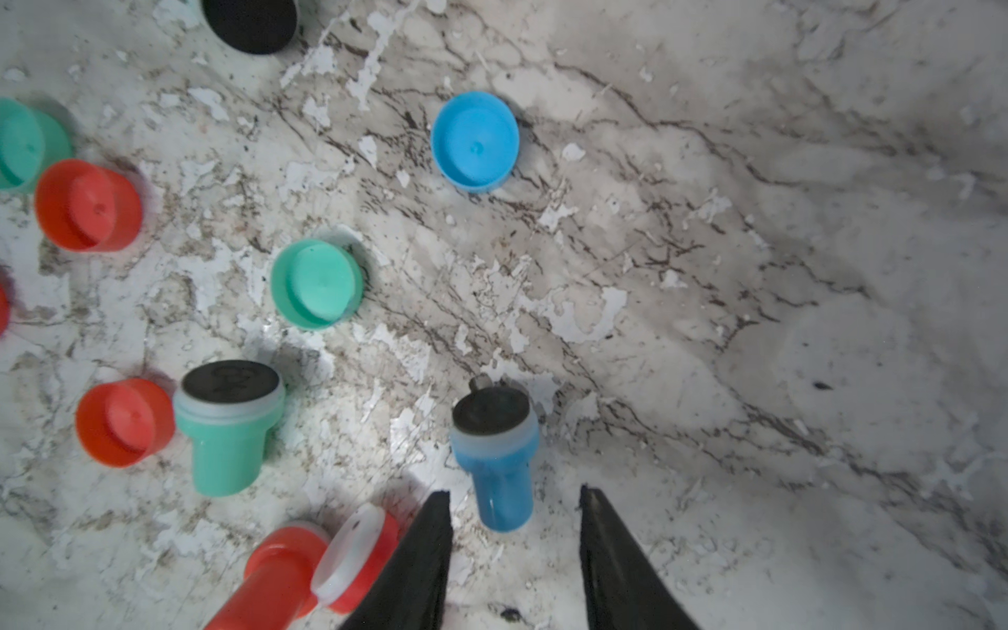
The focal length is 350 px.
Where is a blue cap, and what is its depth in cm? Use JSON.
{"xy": [474, 134], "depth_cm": 11.2}
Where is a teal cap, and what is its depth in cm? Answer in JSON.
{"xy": [316, 279], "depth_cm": 11.6}
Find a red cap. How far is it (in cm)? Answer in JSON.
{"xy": [124, 412], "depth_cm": 12.1}
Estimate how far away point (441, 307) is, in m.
0.118
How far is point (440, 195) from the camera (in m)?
0.115
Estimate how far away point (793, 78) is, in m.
0.111
